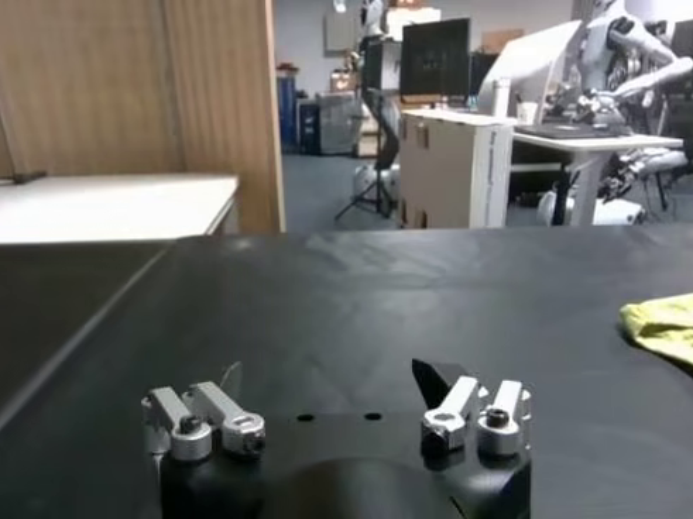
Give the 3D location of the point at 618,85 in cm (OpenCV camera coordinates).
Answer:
(155.6, -99.9, 277.1)

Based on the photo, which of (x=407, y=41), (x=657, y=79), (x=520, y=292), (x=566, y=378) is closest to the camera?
(x=566, y=378)

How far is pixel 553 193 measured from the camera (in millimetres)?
3125

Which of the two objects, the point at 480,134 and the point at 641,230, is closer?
the point at 641,230

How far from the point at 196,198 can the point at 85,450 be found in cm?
75.9

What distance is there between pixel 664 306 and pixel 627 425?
0.165m

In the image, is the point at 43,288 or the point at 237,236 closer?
the point at 43,288

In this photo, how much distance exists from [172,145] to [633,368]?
136.4cm

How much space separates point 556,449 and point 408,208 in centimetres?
163.2

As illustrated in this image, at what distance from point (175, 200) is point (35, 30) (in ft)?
2.485

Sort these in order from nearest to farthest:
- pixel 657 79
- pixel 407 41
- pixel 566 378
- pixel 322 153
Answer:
pixel 566 378 < pixel 407 41 < pixel 657 79 < pixel 322 153

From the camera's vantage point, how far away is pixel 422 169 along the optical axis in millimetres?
1686

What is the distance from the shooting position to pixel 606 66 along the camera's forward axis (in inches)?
106.97

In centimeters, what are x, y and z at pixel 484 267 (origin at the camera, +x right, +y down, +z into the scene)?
(16.5, 0.9, 57.4)

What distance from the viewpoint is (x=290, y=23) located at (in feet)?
22.324

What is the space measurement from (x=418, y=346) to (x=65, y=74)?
1.359 m

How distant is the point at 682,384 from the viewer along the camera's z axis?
1.172 ft

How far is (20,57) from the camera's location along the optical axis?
1.215 meters

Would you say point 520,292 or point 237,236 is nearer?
point 520,292

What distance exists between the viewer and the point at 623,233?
0.689 metres

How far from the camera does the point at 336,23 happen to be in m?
6.696

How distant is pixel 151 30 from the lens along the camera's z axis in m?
1.282

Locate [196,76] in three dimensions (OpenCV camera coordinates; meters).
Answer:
(-0.417, -0.506, 1.255)
